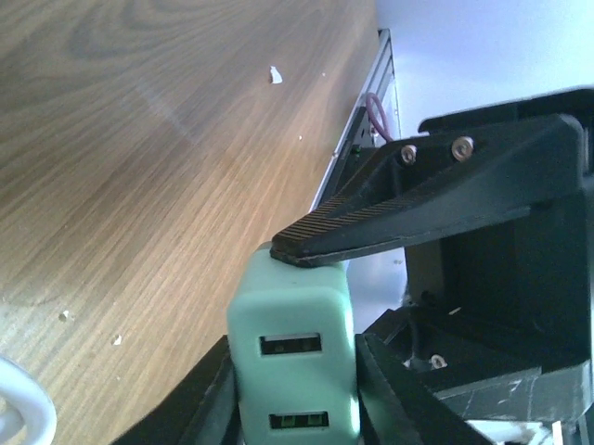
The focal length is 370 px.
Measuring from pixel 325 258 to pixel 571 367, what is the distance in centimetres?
8.0

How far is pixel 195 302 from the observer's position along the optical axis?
20.1 cm

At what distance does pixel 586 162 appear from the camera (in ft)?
0.339

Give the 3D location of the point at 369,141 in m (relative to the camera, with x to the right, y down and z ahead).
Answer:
(0.097, -0.111, 0.476)

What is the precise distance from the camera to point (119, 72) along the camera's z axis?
0.149 metres

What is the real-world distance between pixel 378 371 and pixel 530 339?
0.073 m

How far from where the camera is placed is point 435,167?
4.62 inches

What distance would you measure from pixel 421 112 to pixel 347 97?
0.310 metres

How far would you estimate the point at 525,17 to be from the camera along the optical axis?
0.509 metres

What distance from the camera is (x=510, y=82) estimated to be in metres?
0.582

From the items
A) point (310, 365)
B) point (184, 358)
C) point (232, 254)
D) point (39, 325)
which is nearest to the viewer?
point (310, 365)

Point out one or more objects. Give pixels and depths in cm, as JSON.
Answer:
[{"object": "green plug", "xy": [292, 326], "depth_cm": 7.3}]

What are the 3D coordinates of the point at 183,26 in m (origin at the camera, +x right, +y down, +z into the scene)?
(-0.056, -0.100, 0.180)

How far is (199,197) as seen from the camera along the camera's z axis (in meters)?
0.199

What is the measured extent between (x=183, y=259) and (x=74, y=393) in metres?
0.075

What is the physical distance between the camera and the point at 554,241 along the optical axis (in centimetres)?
10.5

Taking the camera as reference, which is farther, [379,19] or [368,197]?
[379,19]

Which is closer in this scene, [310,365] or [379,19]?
[310,365]
